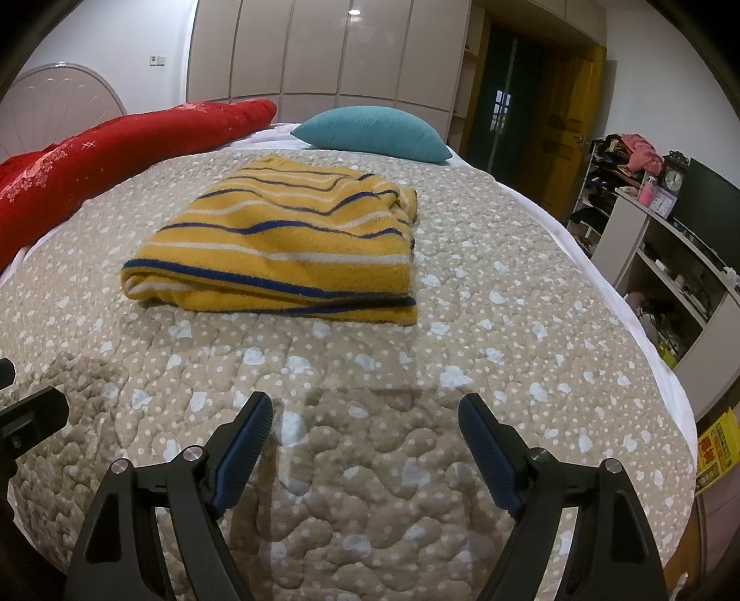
### Now determine: pixel column 533, row 284 or pixel column 581, row 167, which is farther from the camera?
Pixel column 581, row 167.

### Estimate, in the real 3D scene, the distance from pixel column 360, row 353 to the doorway @ column 509, row 96.
Looks like 349.1 centimetres.

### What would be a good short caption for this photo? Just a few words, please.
Folded striped cloth on a bed

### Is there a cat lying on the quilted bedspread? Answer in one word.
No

### I need to know: is the doorway @ column 509, row 96 nearer the camera than pixel column 233, row 516 is? True or false?
False.

### Let me know the depth of pixel column 515, row 177.
261.8 centimetres.

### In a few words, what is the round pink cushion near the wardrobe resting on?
It's teal, resting on the bed

